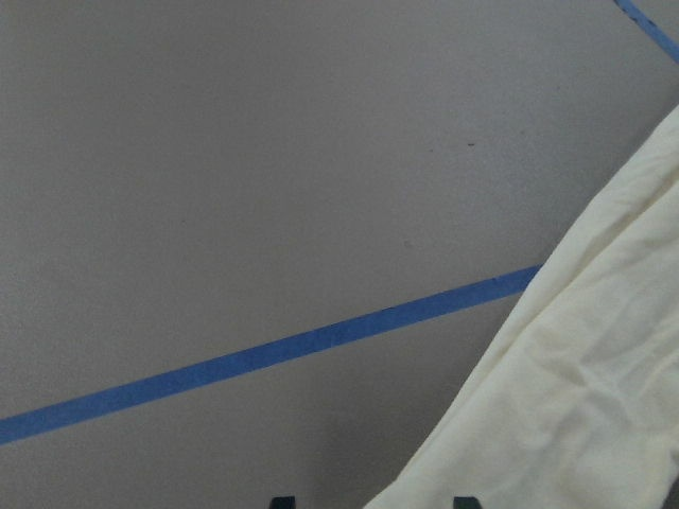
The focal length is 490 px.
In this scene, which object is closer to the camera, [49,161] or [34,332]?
[34,332]

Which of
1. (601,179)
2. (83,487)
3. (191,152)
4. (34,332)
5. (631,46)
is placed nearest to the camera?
(83,487)

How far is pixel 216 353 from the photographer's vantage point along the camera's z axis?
205 millimetres

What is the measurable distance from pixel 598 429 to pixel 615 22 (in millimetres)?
255

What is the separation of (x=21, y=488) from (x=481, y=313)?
0.626 ft

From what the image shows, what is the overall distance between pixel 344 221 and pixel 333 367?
0.072 m

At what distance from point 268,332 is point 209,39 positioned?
8.08 inches

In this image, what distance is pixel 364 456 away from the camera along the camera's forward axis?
0.184m

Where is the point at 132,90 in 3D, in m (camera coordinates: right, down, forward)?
(-0.122, -0.098, 0.290)

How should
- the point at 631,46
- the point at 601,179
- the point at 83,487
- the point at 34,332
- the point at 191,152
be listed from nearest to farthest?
the point at 83,487 → the point at 34,332 → the point at 601,179 → the point at 191,152 → the point at 631,46

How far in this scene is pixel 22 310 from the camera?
0.219 m

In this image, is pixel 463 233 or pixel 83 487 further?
pixel 463 233

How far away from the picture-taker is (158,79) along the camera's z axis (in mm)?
295

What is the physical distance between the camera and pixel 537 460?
0.174 m

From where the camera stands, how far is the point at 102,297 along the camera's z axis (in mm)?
221

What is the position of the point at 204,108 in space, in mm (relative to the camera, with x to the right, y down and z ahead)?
(-77, -84, 280)

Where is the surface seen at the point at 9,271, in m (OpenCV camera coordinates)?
(-0.154, 0.007, 0.229)

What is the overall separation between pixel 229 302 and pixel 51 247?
95 mm

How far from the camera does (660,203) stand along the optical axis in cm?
22.0

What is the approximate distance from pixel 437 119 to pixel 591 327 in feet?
0.439

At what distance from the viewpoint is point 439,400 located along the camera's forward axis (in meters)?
0.193

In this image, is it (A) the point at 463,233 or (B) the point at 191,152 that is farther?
(B) the point at 191,152

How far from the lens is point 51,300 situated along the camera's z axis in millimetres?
221
